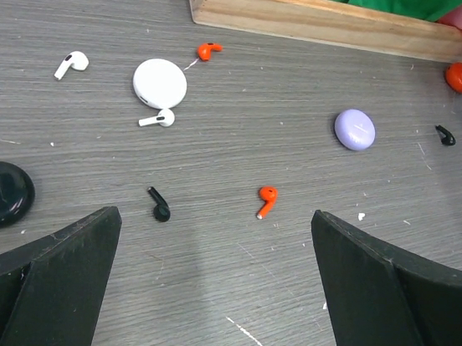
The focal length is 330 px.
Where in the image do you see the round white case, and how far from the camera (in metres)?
(159, 82), 0.296 metres

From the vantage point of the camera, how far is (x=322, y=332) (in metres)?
0.29

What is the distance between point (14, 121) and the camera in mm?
255

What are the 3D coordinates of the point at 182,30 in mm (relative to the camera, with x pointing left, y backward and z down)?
(53, -351, -153)

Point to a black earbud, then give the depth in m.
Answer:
(159, 206), 0.264 m

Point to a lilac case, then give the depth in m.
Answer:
(355, 129), 0.366 m

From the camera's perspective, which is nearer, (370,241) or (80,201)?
(370,241)

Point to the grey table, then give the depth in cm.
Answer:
[302, 311], 29.1 cm

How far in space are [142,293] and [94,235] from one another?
0.485 ft

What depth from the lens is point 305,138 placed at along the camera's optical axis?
1.190 ft

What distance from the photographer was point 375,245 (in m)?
0.10

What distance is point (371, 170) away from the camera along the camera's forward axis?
38.3cm

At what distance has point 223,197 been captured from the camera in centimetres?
30.0

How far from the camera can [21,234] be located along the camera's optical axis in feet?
0.75

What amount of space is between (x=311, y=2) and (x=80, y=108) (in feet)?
0.89

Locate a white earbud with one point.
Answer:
[157,118]

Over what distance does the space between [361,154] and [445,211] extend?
0.426 ft

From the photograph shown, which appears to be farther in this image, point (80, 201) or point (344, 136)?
point (344, 136)

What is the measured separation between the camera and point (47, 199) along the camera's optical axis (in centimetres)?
24.4

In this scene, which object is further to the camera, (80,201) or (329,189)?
(329,189)

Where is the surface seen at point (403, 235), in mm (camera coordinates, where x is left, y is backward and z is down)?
(-190, -367, 69)

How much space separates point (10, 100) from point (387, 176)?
0.39 meters

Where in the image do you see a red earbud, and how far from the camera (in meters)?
[267, 199], 0.309 meters
